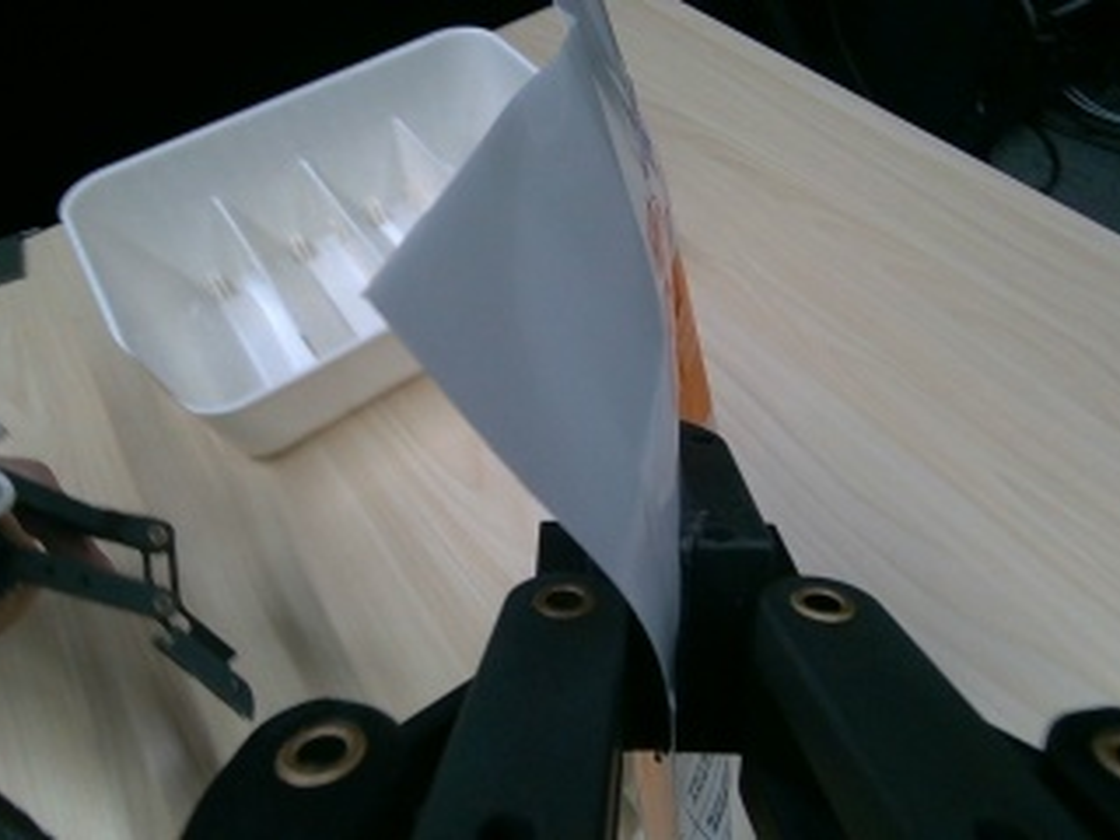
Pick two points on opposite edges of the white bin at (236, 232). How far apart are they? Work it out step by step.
Actual size ~ 16.4 cm
Opposite edges: (279, 99), (396, 384)
Size in the image = sqrt((396 - 279)**2 + (384 - 99)**2) = 308 px
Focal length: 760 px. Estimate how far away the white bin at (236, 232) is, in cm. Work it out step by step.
Depth = focal length * actual size / size in the image = 760 * 16.4 / 308 = 40.5 cm
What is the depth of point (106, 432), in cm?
39.3
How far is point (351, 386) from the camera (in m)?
0.36
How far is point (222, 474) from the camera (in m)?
0.37
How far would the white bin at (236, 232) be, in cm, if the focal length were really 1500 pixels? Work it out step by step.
Depth = focal length * actual size / size in the image = 1500 * 16.4 / 308 = 79.9 cm
